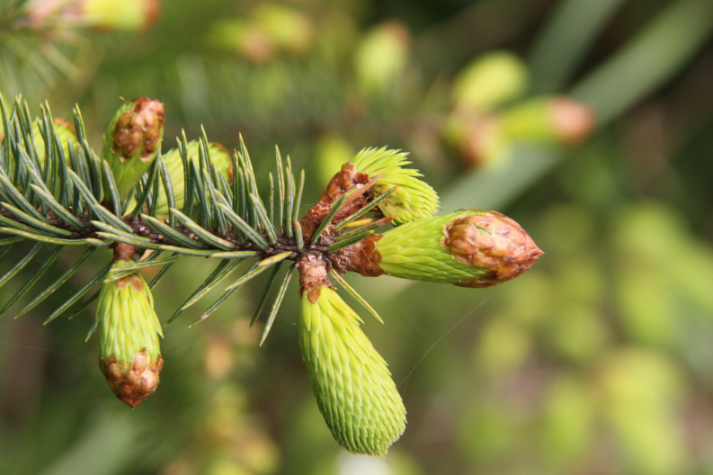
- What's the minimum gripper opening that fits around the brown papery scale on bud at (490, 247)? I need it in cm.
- about 1.0 cm
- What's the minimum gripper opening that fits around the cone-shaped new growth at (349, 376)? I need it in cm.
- about 1.0 cm
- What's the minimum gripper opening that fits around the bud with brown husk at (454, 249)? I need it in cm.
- about 0.9 cm
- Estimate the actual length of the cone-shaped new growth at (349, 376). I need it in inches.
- about 0.9 in
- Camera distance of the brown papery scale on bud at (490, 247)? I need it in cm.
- about 8.6 cm
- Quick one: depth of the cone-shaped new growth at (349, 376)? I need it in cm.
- about 9.2 cm
